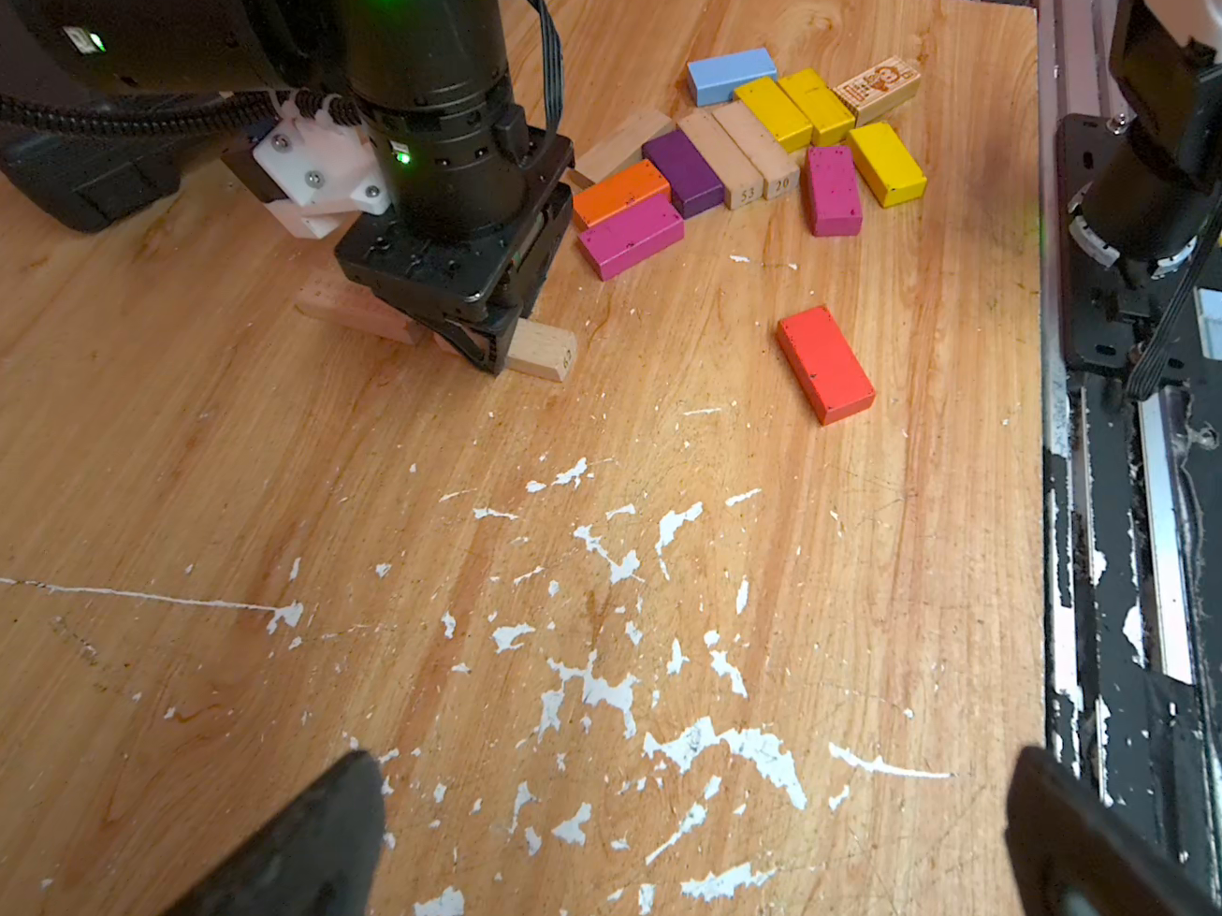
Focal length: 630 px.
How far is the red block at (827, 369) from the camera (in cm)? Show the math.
Physical span ≈ 6.3 cm
Edges: (798, 313), (852, 415)
Span in pixels = √((852 - 798)² + (415 - 313)²) = 115 px
Depth = focal length · physical span / span in pixels = 630 · 6.3 / 115 = 34.5 cm
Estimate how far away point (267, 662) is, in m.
0.289
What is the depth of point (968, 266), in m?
0.389
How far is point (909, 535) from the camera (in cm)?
31.2
